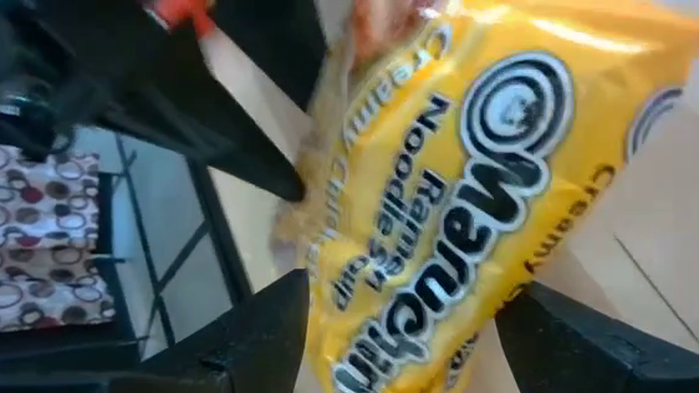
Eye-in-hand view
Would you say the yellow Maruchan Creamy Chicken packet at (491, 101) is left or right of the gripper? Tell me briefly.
I'd say right.
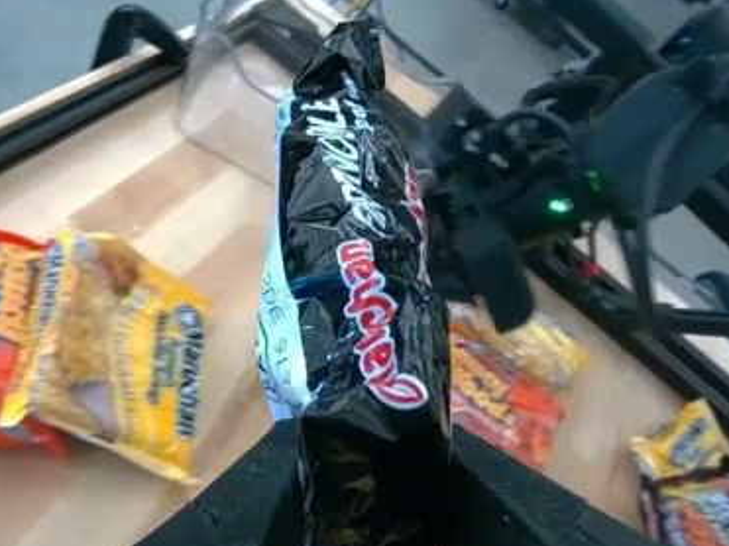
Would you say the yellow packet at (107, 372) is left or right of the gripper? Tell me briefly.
I'd say left.
